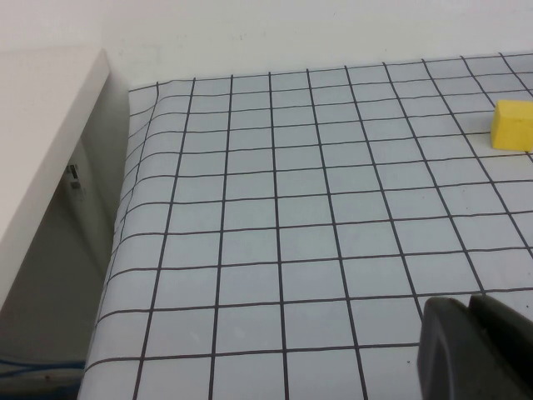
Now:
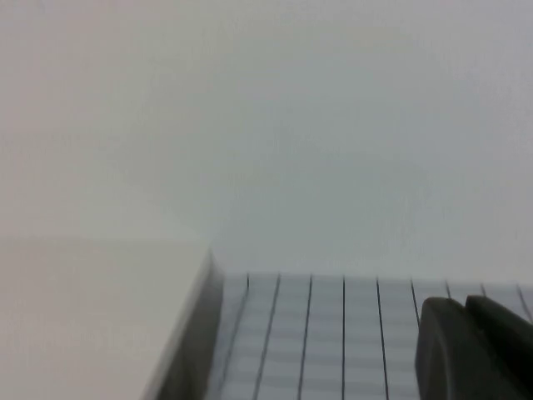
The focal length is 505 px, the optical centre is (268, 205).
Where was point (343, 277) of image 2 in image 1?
[268, 73]
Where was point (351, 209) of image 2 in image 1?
out of view
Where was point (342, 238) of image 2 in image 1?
[262, 24]
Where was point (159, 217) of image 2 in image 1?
[33, 16]
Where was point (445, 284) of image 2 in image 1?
[381, 68]
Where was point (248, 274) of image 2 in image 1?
[157, 82]
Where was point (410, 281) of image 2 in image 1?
[342, 70]
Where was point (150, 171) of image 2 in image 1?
out of view
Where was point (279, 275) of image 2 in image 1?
[194, 79]
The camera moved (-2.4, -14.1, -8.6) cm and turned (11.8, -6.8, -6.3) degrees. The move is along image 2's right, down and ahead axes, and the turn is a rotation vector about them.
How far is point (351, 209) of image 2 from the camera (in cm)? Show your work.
In image 1: out of view, so can't triangulate
Depth by eye: about 74.2 cm
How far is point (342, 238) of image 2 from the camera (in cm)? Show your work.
In image 1: (262, 24)
Lens distortion: small
With the camera's turn undone = (262, 24) rotated by (-11.8, 6.8, 6.3) degrees = (335, 137)
Shift in y = 137 - 238 = -101 px
Pixels from centre = 137 - 205 = -68 px
Depth = (focal length * move down - pixels from centre * move ahead) / shift = (505 * (-14.1) - (-68) * (-8.6)) / (-101) = (-7120.5 - 584.8) / (-101) = -7705.3 / (-101) = 76.3 cm
